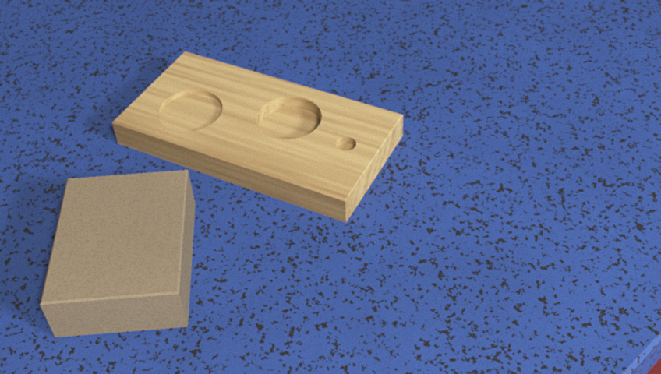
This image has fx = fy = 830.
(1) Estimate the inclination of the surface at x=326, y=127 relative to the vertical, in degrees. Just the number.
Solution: 90
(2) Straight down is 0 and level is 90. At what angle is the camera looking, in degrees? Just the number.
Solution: 45
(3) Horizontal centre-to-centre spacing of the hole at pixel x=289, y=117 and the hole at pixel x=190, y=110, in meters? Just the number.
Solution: 0.054
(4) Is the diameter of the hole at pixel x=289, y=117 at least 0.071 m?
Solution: no
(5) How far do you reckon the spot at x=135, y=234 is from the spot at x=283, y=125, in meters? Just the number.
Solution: 0.112
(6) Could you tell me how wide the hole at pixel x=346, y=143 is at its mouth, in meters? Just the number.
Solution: 0.011
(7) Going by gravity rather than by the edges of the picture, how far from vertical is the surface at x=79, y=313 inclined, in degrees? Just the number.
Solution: 0
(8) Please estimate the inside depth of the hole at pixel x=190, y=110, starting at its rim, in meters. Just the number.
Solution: 0.003
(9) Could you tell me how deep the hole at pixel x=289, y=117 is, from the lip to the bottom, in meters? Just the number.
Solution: 0.008
